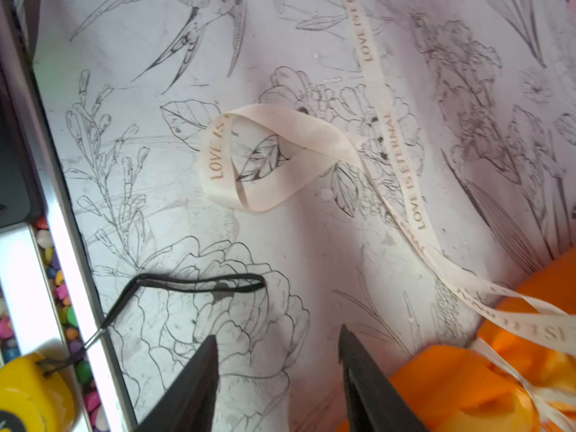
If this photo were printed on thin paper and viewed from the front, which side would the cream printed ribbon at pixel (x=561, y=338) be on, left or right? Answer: Right
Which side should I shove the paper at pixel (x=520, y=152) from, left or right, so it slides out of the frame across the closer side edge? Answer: Left
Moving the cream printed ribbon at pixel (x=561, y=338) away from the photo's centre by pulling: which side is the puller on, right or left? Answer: Right
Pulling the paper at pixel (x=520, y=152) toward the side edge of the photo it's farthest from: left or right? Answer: Left
